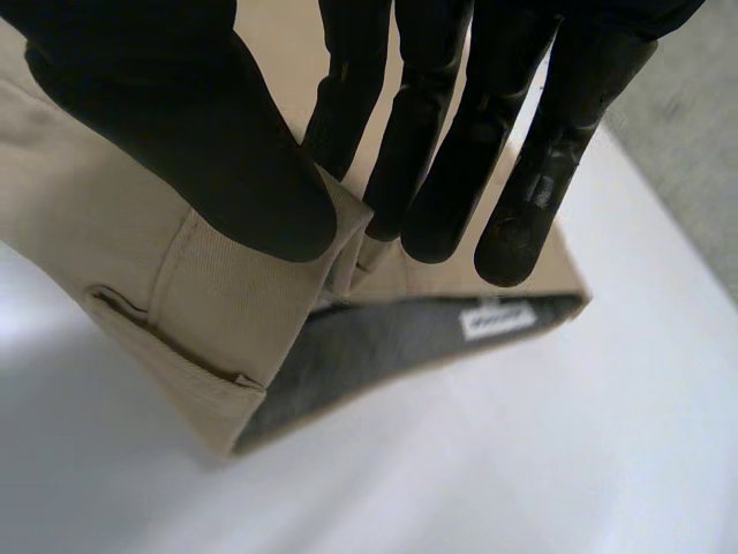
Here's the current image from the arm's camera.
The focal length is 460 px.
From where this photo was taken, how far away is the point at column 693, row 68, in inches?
22.0 inches.
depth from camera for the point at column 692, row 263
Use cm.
It's about 59.7 centimetres away.
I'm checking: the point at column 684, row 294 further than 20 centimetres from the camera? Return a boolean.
True
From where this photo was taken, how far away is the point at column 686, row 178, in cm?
It's roughly 60.1 centimetres from the lens.
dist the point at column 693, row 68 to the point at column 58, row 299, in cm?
Just about 70.5 centimetres.
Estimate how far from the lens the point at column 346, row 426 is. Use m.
Close to 0.225 metres.
